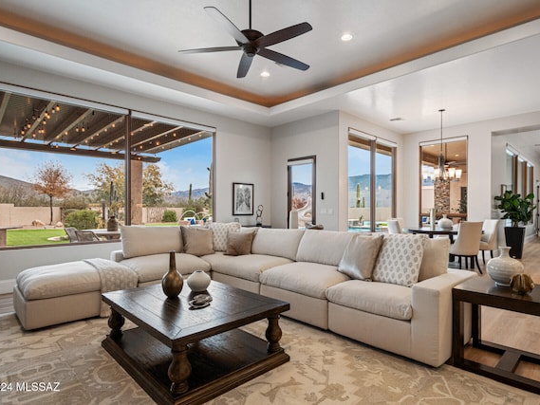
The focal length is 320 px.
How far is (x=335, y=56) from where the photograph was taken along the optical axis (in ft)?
15.5

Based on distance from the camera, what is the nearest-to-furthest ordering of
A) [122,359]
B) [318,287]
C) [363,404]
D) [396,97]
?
[363,404], [122,359], [318,287], [396,97]

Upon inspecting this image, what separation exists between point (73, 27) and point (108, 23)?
20.5 inches

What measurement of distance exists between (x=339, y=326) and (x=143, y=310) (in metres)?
1.68

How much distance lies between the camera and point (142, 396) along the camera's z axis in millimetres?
2043

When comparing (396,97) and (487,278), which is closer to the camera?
(487,278)

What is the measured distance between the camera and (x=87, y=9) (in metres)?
3.73

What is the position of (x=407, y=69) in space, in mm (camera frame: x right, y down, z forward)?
(1985, -1914, 4550)

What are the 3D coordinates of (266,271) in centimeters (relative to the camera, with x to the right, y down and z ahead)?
(-4, 81, 374)

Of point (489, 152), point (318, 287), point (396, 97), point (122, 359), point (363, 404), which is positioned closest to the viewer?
point (363, 404)

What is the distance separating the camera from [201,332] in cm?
198

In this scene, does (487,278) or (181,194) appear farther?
(181,194)

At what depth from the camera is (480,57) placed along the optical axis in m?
4.03

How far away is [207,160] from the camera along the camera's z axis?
6.77m

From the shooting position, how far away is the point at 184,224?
633cm

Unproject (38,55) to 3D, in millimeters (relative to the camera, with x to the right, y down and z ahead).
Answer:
(-2934, -1867, 4184)

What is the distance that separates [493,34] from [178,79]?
4644 millimetres

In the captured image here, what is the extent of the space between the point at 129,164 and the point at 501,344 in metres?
5.69

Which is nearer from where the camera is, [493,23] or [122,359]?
[122,359]

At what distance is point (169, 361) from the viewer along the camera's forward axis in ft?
7.71

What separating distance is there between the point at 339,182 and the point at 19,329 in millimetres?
5226

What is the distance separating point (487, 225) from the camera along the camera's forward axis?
6235 mm

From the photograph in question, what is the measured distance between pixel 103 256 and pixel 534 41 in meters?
6.68
